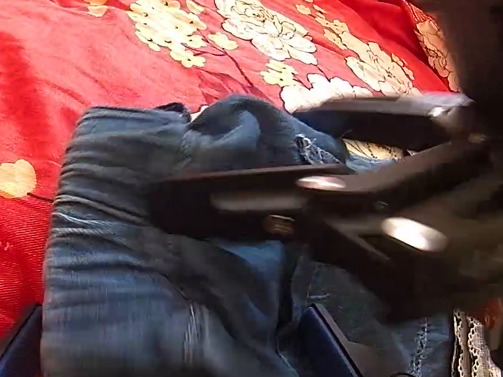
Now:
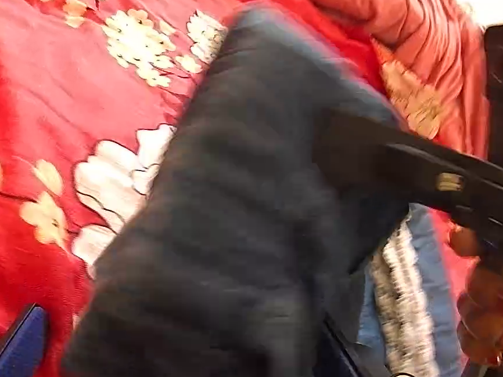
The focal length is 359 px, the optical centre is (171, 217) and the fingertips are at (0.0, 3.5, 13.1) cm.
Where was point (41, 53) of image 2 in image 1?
[66, 46]
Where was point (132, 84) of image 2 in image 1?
[166, 68]
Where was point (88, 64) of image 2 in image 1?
[117, 51]
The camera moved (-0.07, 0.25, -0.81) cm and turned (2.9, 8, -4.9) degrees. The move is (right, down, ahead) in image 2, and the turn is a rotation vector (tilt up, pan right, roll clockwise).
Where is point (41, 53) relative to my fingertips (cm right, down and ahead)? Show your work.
Match in image 1: (66, 46)
Lens distortion: too large to triangulate
Estimated depth: about 17.3 cm
Right of the camera: about -7.1 cm
Down from the camera: about -9.1 cm
From the fingertips = (right, down, depth) - fingertips = (-7.1, -9.1, 17.3) - (0.0, 3.5, 13.1) = (-7.1, -12.6, 4.2) cm
Would closing now pinch that exact spot? no
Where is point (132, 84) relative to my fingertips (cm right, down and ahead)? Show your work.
Match in image 1: (166, 68)
Lens distortion: small
With the camera's turn undone = (166, 68) rotated by (-2.9, -8, 4.9) degrees = (128, 86)
Shift in x = 128 - 132 = -4 px, too small to triangulate
Estimated depth: about 21.1 cm
Right of the camera: about -2.4 cm
Down from the camera: about -8.2 cm
From the fingertips = (right, down, depth) - fingertips = (-2.4, -8.2, 21.1) - (0.0, 3.5, 13.1) = (-2.4, -11.7, 8.0) cm
Would closing now pinch that exact spot? no
